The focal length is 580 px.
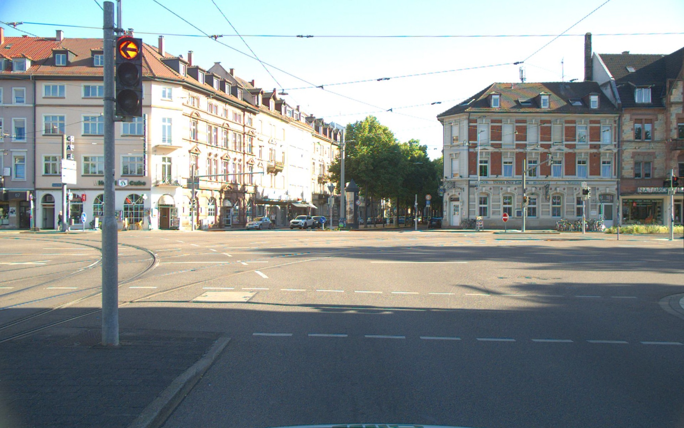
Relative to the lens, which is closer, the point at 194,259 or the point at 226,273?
the point at 226,273

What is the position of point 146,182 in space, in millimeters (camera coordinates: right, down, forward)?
(-19940, -2611, 57099)

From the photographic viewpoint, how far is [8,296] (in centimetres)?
964

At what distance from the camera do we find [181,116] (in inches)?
2317

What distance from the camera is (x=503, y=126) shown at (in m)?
58.0

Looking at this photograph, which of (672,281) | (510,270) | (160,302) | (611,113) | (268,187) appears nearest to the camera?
(160,302)

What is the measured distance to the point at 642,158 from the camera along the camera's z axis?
191 ft

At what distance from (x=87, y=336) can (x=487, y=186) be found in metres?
54.1

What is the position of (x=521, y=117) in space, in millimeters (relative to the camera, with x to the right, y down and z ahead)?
(17569, -8887, 58006)

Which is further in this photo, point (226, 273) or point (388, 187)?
point (388, 187)

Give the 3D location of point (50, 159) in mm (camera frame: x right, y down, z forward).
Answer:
(-29784, -4848, 57566)

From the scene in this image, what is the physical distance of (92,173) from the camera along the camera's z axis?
188 feet

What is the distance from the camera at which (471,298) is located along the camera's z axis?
33.3 feet

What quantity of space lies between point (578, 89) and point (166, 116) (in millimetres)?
43309

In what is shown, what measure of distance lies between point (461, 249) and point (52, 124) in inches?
1947

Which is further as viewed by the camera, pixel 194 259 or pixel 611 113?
pixel 611 113

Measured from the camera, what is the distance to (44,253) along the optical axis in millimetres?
19534

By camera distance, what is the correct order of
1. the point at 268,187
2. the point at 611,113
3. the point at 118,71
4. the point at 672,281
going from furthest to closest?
the point at 268,187
the point at 611,113
the point at 672,281
the point at 118,71

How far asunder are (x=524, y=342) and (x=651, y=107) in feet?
196

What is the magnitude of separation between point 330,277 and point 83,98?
172 feet

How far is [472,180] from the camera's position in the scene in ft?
189

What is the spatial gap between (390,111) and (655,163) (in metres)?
45.4

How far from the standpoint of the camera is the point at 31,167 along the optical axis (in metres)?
57.0
